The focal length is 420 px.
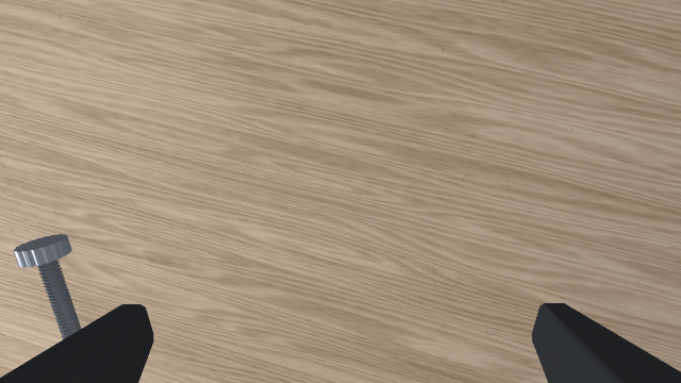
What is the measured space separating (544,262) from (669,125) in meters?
0.088

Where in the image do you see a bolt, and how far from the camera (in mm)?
[52,277], 265 mm

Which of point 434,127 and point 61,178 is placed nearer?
point 434,127

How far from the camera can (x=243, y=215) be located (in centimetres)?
25.0

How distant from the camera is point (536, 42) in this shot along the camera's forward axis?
7.80 inches

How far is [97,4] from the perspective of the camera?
0.230 meters

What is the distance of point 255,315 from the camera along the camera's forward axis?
10.54 inches

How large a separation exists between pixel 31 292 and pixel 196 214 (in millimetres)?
147

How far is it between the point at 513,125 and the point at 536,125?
0.036 ft

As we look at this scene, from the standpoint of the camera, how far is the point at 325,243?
0.806ft

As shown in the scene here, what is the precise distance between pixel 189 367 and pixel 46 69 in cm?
20.9

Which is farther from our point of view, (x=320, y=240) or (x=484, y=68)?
(x=320, y=240)

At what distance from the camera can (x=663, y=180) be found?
205 millimetres

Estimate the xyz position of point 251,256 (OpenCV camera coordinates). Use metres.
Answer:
(-0.054, 0.040, 0.257)

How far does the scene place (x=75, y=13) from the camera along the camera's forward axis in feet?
0.765

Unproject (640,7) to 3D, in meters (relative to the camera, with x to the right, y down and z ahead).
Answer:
(0.134, -0.082, 0.188)

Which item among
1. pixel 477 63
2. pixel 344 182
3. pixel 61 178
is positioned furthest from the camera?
pixel 61 178

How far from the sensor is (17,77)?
0.821ft
